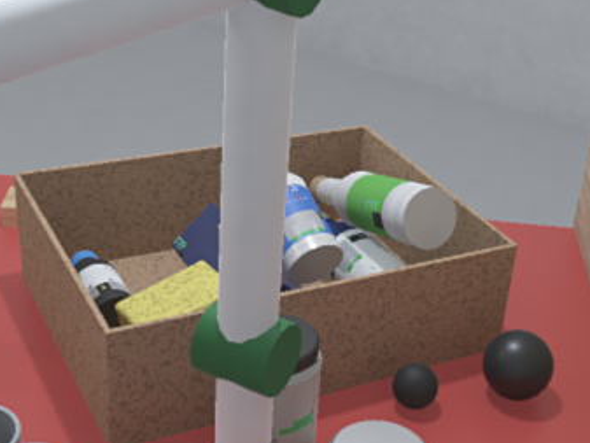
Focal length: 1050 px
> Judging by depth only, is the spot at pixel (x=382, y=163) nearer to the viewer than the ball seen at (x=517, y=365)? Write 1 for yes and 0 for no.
0
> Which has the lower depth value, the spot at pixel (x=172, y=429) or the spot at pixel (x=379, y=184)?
spot at pixel (x=172, y=429)
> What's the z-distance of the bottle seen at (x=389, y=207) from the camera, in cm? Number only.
99.9
